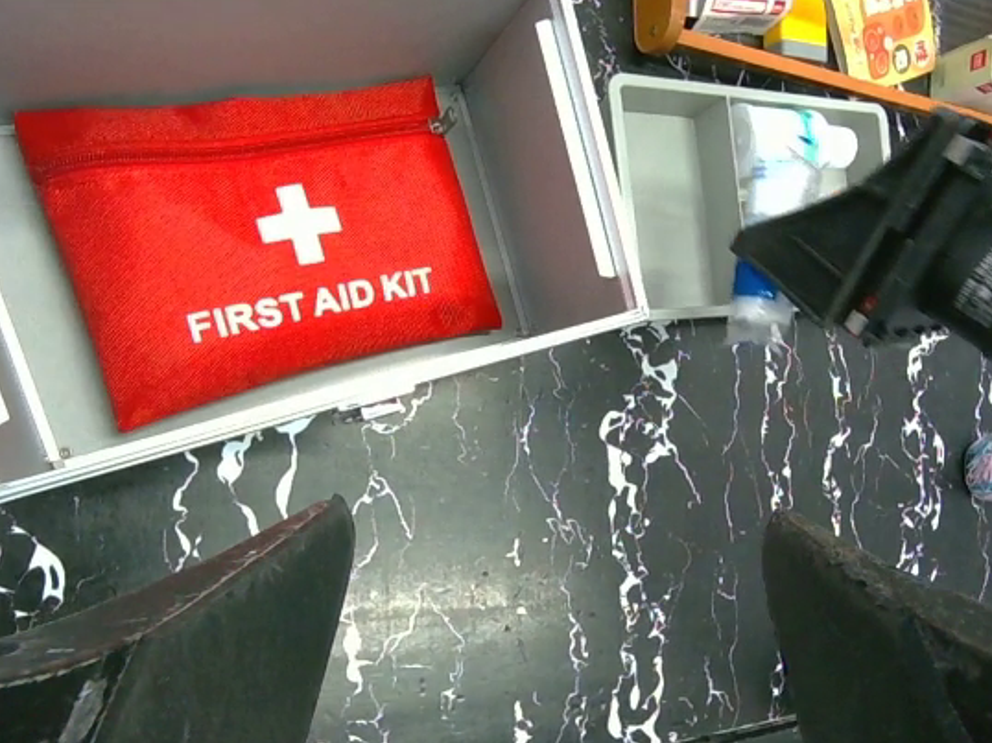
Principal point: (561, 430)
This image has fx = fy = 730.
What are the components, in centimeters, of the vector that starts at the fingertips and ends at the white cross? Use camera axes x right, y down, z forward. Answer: (-11.8, -11.4, 18.0)
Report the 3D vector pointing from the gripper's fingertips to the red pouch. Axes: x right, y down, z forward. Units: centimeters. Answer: (-13.7, -10.3, 16.9)
